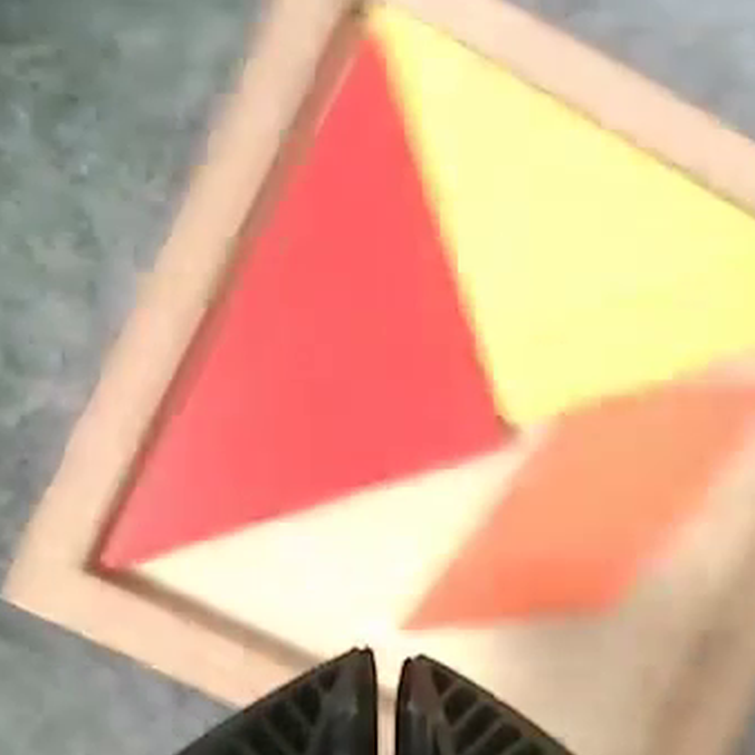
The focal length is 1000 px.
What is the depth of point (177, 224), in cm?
15.9
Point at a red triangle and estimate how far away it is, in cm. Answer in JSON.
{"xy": [340, 383], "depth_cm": 16.3}
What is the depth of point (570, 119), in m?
0.164
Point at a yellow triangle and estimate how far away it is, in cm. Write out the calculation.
Pixel: (613, 275)
Opposite edges: (495, 390), (636, 149)
Size in the image = √((636 − 495)² + (390 − 149)²) = 279 px
True size ≈ 4.5 cm
Depth = focal length × true size / size in the image = 1000 × 4.5 / 279 = 16.1 cm
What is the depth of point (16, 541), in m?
0.170
